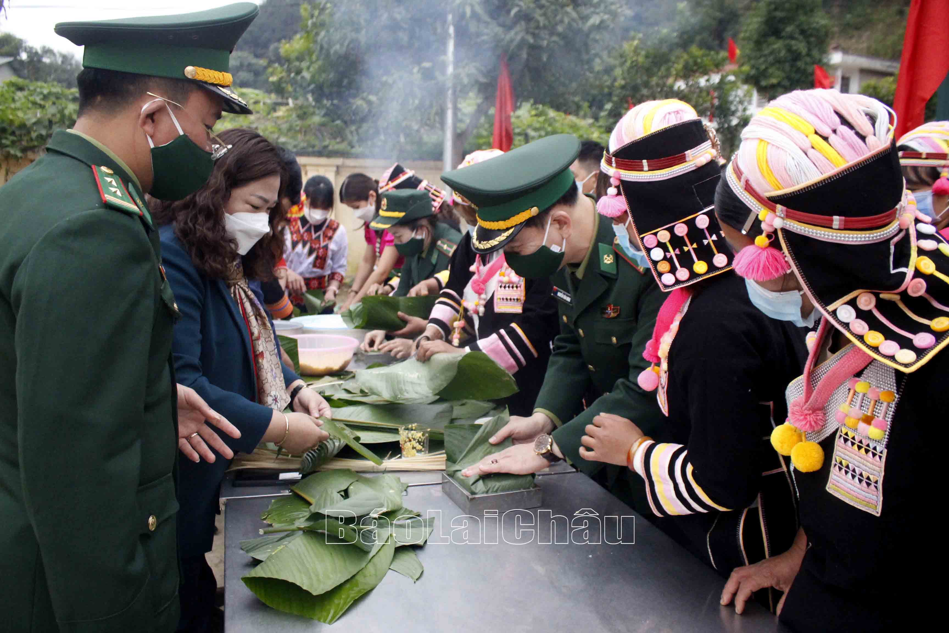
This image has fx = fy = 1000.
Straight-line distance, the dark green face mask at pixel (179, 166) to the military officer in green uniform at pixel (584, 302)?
~89 cm
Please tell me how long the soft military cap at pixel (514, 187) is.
Roughly 29 cm at its longest.
